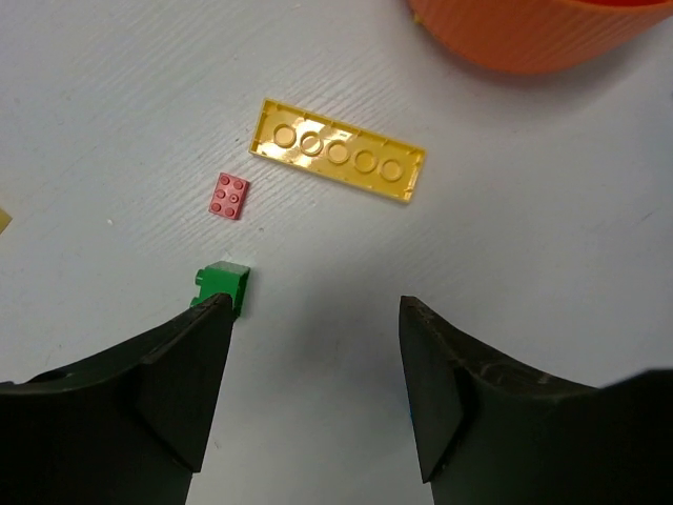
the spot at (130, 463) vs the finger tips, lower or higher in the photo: lower
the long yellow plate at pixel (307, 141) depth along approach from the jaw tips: 11.7cm
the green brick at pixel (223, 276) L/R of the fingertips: left
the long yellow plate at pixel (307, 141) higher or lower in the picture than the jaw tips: higher
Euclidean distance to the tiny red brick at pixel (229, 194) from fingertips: 11.5cm
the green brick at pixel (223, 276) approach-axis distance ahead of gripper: 4.8cm
